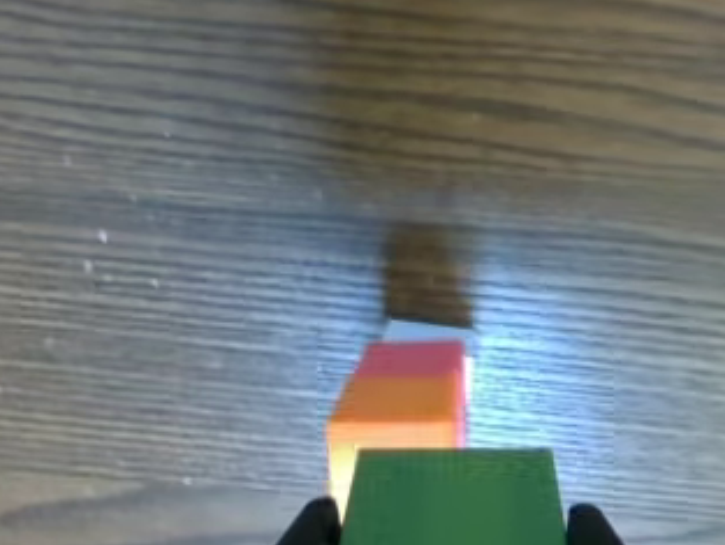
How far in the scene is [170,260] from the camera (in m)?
0.23

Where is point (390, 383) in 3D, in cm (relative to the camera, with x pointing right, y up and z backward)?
(0.7, -2.6, -17.4)

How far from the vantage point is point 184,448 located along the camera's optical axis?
0.25 meters

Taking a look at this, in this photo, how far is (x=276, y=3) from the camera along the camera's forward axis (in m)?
0.21

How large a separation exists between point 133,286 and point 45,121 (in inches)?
2.05

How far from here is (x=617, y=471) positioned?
0.23m

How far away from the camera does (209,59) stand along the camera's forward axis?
220mm

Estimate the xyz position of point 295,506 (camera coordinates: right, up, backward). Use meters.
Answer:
(-0.021, -0.076, -0.246)

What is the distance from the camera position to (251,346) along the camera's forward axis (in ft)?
0.78

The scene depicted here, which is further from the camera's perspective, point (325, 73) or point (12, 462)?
point (12, 462)

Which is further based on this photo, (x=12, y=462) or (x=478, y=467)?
(x=12, y=462)

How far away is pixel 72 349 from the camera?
24.4cm

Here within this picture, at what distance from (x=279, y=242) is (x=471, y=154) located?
6.2cm

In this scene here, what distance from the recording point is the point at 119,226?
0.768 ft

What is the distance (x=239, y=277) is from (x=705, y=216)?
0.14 meters

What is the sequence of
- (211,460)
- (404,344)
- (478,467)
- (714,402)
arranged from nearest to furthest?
(478,467)
(404,344)
(714,402)
(211,460)

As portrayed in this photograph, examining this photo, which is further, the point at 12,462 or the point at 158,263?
the point at 12,462

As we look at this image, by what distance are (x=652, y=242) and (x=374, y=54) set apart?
0.10m

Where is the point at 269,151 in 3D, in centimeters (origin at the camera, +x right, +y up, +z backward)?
(-2.5, 3.4, -22.3)

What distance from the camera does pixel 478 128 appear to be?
213 millimetres

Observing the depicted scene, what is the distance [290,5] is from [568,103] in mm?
81

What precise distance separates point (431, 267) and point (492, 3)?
0.07m

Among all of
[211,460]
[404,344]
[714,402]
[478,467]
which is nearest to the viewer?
[478,467]
